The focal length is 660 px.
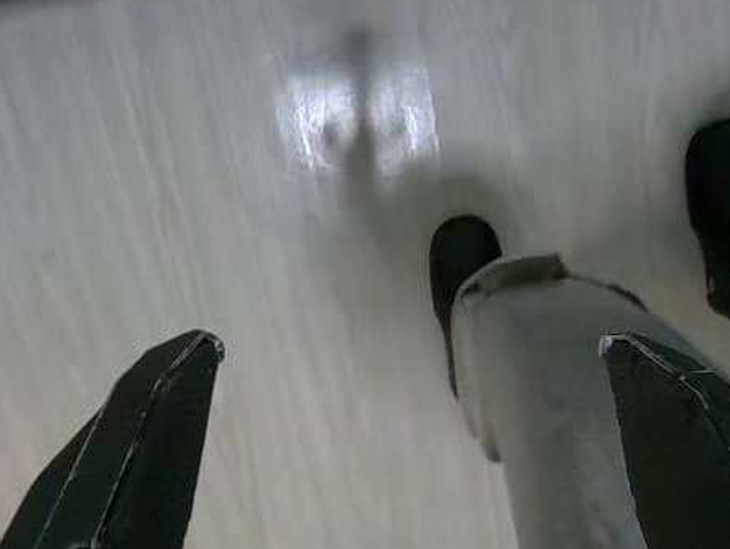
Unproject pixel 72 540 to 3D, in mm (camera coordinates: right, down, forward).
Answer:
(-29, 27, 66)

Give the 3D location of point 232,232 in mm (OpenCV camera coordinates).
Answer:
(-125, -40, 627)

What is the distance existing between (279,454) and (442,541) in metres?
0.204

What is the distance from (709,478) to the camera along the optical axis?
0.078m

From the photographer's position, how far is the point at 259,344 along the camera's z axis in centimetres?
65.8

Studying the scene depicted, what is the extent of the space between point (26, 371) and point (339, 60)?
43.3 cm

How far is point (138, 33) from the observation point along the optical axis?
1.895 feet

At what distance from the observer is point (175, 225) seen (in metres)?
0.623

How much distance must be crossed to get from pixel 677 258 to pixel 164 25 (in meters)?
0.511

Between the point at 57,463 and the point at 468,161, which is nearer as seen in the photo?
the point at 57,463

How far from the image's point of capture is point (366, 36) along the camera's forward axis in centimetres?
58.7

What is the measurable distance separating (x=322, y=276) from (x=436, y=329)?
0.401 feet

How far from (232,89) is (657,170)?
1.295ft

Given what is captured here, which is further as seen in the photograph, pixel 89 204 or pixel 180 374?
pixel 89 204

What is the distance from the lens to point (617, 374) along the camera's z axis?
0.360ft

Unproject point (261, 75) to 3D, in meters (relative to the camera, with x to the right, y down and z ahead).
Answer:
(-0.092, -0.177, 0.593)

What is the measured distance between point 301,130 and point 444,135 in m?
0.130

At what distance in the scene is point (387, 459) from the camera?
0.687 meters

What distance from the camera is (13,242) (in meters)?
0.631

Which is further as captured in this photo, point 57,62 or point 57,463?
point 57,62

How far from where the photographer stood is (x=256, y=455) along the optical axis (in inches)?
27.17
